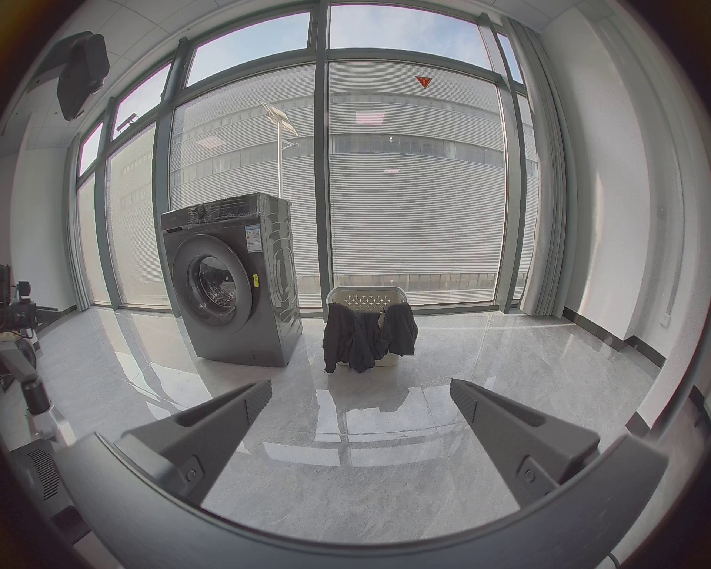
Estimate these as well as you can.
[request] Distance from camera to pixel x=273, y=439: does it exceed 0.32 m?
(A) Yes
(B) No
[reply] A
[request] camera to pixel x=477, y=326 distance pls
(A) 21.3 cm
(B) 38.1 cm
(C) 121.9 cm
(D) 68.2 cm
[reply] C
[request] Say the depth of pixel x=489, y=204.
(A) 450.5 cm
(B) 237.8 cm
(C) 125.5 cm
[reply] C
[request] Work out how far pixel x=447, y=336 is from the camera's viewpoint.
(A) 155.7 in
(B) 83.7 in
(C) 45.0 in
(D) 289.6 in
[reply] C
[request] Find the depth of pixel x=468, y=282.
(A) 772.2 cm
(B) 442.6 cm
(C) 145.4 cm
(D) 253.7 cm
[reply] C
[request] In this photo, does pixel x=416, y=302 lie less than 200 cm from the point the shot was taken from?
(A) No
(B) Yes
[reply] B
